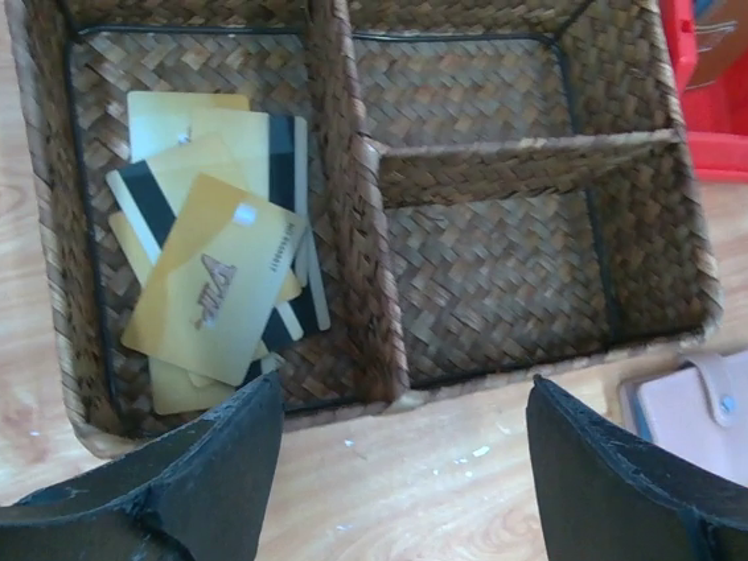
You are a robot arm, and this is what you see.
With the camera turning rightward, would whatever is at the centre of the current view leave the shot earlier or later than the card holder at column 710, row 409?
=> Earlier
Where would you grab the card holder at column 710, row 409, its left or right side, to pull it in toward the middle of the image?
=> Left
